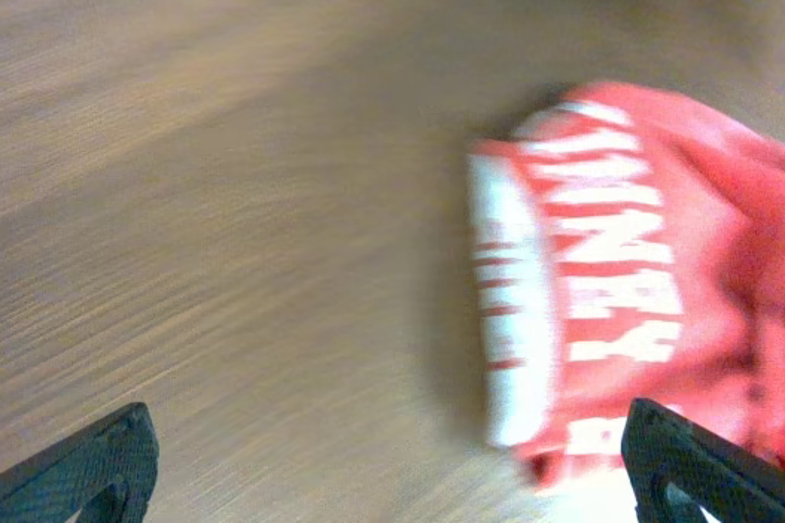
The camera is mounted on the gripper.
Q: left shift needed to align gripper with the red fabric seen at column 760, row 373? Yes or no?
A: No.
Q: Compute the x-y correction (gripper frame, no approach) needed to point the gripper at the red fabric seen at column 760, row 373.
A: Move 19.9 cm to the right and 9.9 cm down.
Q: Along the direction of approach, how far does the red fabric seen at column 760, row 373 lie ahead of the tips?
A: Looks like 13.5 cm.
